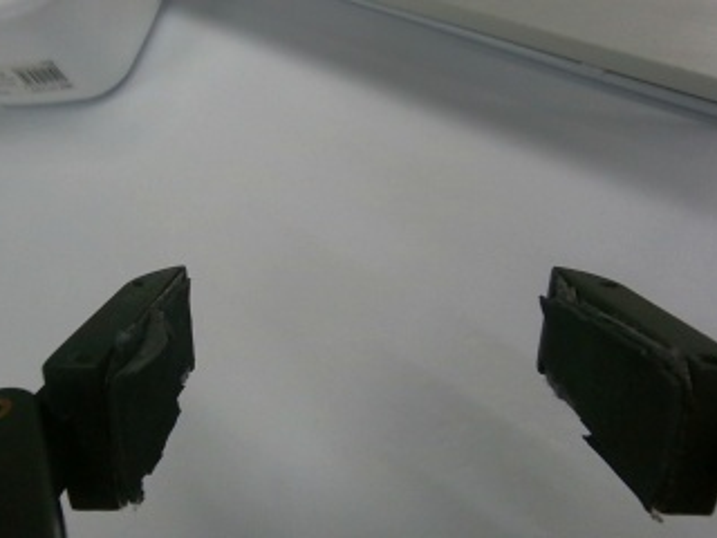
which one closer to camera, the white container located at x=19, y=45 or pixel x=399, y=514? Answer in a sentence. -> For the white container located at x=19, y=45 versus pixel x=399, y=514, closer to the camera is pixel x=399, y=514.
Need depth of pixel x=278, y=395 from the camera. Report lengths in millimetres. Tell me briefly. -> The range from the camera to pixel x=278, y=395 is 167 mm.
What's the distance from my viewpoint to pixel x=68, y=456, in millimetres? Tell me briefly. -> From the lens, pixel x=68, y=456 is about 65 mm away.
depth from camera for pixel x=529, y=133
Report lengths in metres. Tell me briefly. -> Measured from the camera, pixel x=529, y=133 is 0.199 m away.
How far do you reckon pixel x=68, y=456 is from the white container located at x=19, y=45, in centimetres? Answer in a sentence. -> A straight line from pixel x=68, y=456 to the white container located at x=19, y=45 would be 23.0 cm long.
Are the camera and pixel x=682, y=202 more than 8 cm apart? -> yes
